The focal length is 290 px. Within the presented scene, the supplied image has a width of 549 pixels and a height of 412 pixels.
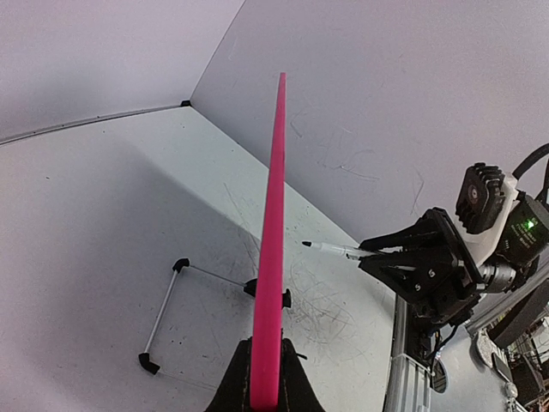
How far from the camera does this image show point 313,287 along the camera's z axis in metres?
0.487

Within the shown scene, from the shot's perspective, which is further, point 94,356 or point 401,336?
point 401,336

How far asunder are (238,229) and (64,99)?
0.398 m

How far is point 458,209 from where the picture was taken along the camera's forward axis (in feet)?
0.711

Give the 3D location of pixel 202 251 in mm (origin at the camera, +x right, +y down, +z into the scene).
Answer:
(-94, 74, 418)

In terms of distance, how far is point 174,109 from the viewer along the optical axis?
0.695m

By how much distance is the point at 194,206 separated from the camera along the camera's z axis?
479mm

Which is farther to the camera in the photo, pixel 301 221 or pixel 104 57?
pixel 301 221

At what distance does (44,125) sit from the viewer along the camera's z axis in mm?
409

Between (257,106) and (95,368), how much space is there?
65.1 cm

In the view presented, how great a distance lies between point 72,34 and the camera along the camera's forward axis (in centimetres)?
34.2

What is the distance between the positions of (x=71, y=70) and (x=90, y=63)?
4.0cm

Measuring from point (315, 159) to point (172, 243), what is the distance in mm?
425

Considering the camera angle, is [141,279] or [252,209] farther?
[252,209]

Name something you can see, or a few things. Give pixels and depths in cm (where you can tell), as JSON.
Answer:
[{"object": "marker", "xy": [339, 250], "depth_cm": 23.2}, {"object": "wire stand", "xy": [163, 311]}]

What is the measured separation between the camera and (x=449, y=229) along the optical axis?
0.243 m

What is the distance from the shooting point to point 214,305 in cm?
35.8

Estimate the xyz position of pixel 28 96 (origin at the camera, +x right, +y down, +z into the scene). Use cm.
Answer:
(-38.8, -16.9, 34.4)
